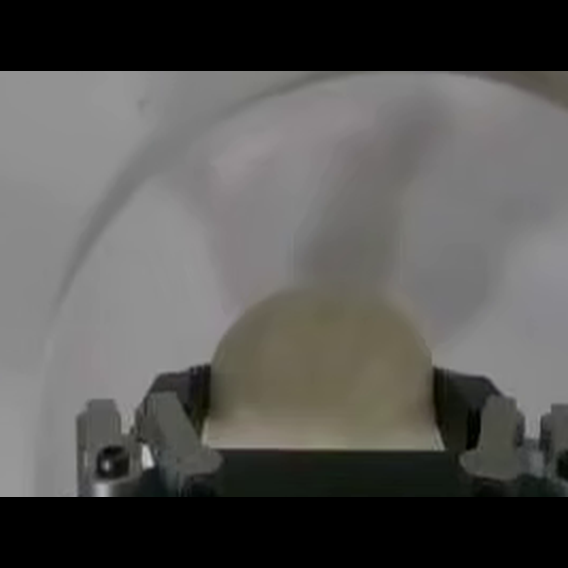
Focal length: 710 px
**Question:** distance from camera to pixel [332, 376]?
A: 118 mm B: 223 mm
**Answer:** B

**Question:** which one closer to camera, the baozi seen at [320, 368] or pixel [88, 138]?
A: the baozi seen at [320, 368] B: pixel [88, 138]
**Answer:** A

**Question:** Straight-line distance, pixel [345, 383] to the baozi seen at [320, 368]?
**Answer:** 9 mm

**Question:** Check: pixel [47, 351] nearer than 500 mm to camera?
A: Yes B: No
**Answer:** A

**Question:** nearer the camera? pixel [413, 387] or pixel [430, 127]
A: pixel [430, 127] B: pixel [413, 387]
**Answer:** B

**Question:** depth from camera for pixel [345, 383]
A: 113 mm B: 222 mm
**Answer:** B

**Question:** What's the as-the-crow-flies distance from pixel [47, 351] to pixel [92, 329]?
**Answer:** 19 mm

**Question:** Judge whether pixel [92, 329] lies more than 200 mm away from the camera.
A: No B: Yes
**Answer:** B

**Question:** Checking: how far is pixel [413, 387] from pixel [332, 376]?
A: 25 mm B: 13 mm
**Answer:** A

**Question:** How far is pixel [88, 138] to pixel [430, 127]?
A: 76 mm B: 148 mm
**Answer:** B

